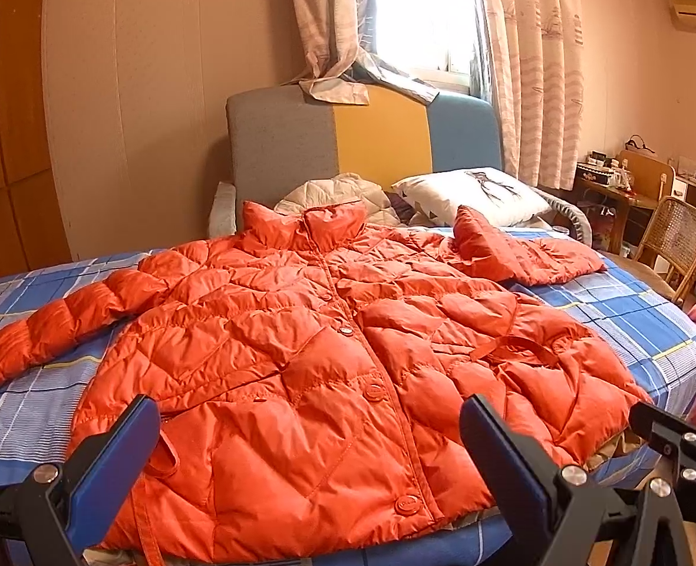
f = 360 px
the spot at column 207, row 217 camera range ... 1.56 metres
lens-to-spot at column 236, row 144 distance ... 1.17 metres
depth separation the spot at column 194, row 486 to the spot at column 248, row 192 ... 1.02 metres
